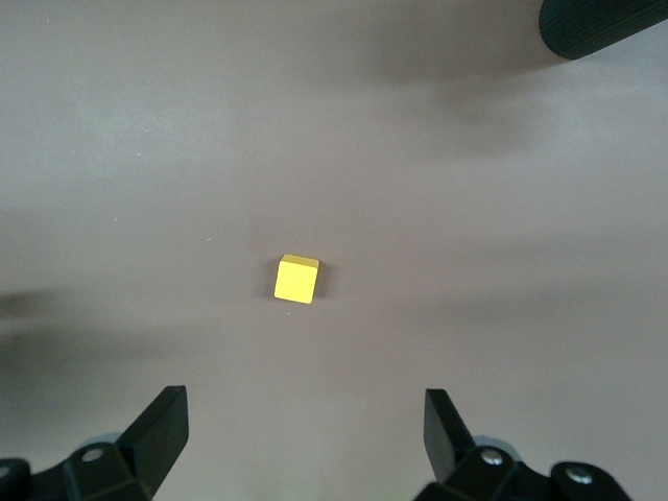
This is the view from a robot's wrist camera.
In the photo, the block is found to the left of the gripper.
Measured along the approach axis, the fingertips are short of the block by 0.36 metres.
